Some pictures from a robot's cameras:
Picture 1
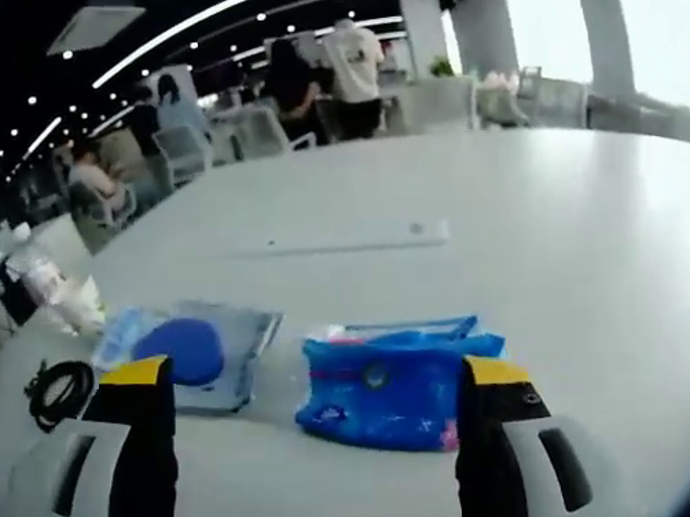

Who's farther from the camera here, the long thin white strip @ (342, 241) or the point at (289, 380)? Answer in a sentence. For the long thin white strip @ (342, 241) versus the point at (289, 380), the deeper object is the long thin white strip @ (342, 241).
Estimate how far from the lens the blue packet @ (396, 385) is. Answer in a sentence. The z-distance from the camera to the blue packet @ (396, 385) is 6.6 in.
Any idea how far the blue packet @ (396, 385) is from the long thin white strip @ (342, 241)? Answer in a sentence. Going straight from the blue packet @ (396, 385) to the long thin white strip @ (342, 241) covers 9.1 in.
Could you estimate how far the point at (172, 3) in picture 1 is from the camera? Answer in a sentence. The point at (172, 3) in picture 1 is at a depth of 81.4 in.
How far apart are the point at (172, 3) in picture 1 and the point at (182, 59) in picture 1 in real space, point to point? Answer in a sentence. The point at (172, 3) in picture 1 and the point at (182, 59) in picture 1 sit about 81.6 in from each other.
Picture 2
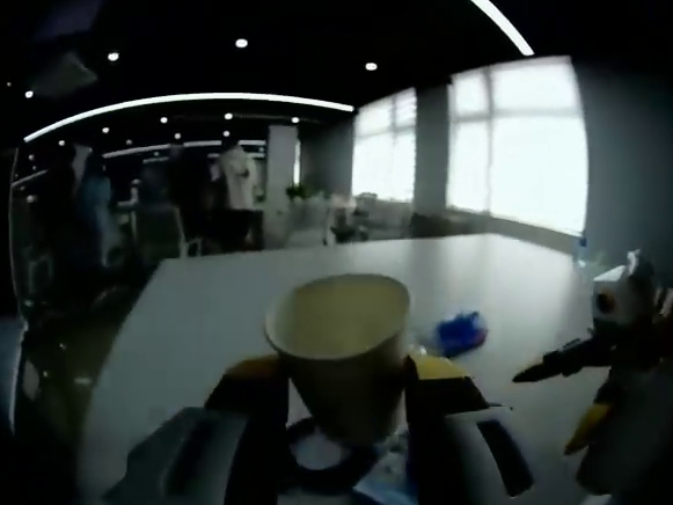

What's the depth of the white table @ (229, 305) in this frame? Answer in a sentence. The camera is separated from the white table @ (229, 305) by 21.7 in.
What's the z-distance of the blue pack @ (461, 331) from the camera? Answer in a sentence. From the viewpoint of this photo, the blue pack @ (461, 331) is 16.8 in away.
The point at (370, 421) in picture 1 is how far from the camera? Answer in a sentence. The z-distance from the camera to the point at (370, 421) in picture 1 is 6.3 in.
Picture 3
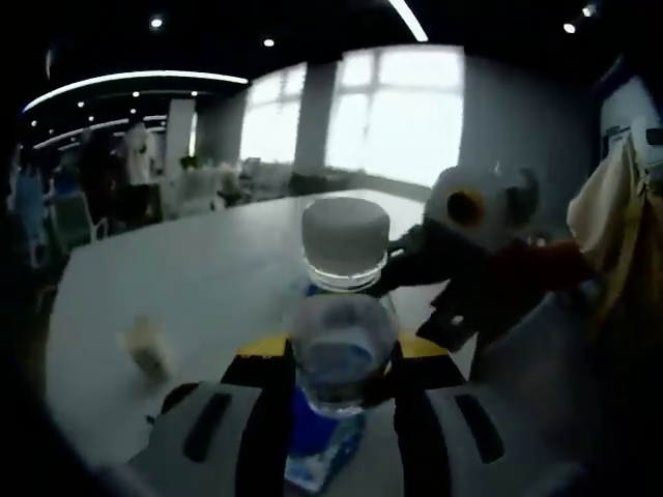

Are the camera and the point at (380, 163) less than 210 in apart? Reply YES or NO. YES
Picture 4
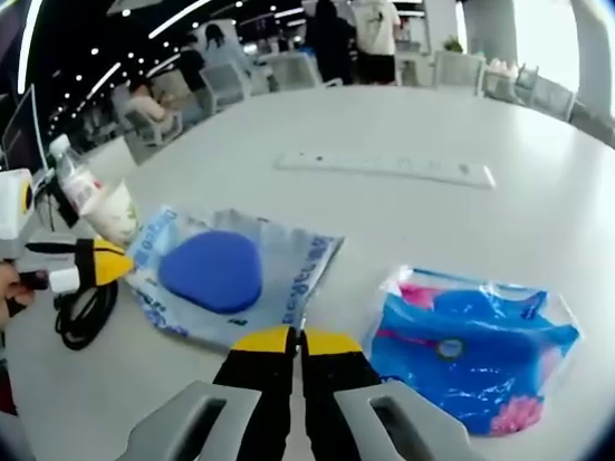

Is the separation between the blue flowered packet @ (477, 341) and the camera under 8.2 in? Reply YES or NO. YES
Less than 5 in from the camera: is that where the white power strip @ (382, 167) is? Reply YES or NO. NO
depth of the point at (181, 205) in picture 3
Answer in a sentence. From the lens, the point at (181, 205) in picture 3 is about 66.7 in away.
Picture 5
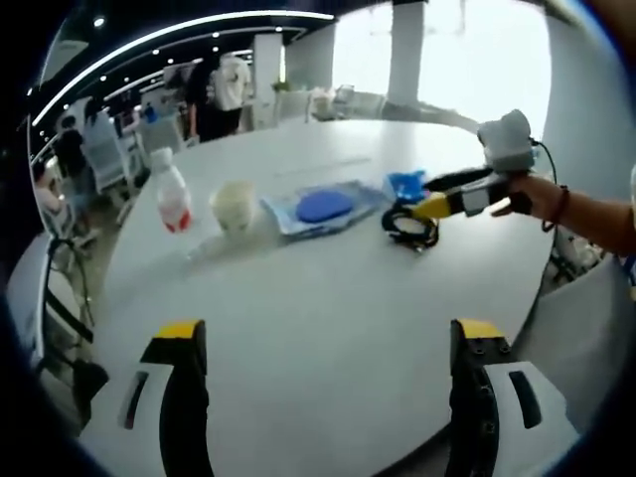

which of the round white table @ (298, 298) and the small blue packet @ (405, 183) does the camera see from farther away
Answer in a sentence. Between the round white table @ (298, 298) and the small blue packet @ (405, 183), the object deeper in the scene is the small blue packet.
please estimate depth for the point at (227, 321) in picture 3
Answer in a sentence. In camera coordinates, the point at (227, 321) in picture 3 has a depth of 13.8 in.
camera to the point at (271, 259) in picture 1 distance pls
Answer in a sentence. The camera is separated from the point at (271, 259) in picture 1 by 14.4 in.
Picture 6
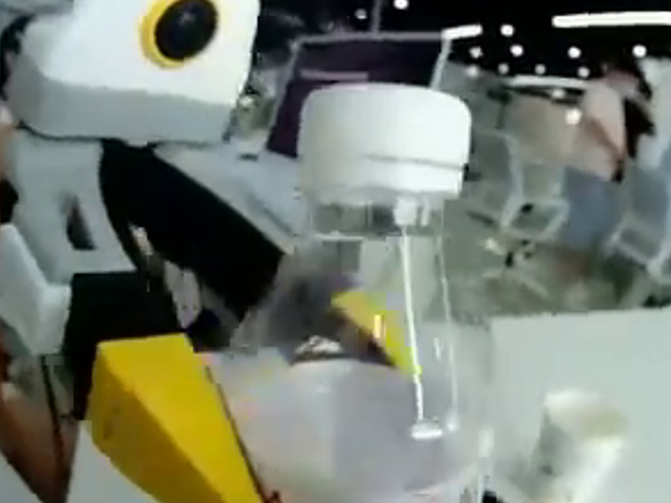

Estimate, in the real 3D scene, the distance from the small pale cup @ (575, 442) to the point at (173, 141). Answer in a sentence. The Euclidean distance from the small pale cup @ (575, 442) to the point at (173, 141) measures 12.2 in.
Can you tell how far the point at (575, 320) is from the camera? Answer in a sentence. The camera sees the point at (575, 320) at a depth of 27.3 in.
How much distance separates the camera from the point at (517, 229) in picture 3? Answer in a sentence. From the lens, the point at (517, 229) in picture 3 is about 4.5 in away.
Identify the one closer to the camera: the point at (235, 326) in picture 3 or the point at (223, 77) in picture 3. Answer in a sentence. In the comparison between the point at (235, 326) in picture 3 and the point at (223, 77) in picture 3, the closer to the camera is the point at (235, 326) in picture 3.
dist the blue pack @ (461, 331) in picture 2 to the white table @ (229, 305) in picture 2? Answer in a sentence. The segment joining the blue pack @ (461, 331) in picture 2 and the white table @ (229, 305) in picture 2 has a length of 20.6 in.
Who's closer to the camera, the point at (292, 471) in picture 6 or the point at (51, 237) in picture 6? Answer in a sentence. Of the point at (51, 237) in picture 6 and the point at (292, 471) in picture 6, the one nearer the lens is the point at (292, 471) in picture 6.
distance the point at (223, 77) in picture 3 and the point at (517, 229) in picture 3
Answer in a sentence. The straight-line distance between the point at (223, 77) in picture 3 and the point at (517, 229) in picture 3 is 176.7 in.
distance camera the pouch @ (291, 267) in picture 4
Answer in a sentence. Judging by eye, the pouch @ (291, 267) in picture 4 is 6.8 in from the camera.
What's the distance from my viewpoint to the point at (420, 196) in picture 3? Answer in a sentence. The camera sees the point at (420, 196) in picture 3 at a depth of 88.3 in.
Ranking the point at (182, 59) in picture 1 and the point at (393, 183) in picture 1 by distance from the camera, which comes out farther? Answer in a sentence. Of the pair the point at (182, 59) in picture 1 and the point at (393, 183) in picture 1, the one farther out is the point at (182, 59) in picture 1.
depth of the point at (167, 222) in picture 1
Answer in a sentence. The distance between the lens and the point at (167, 222) in picture 1 is 22.9 in.
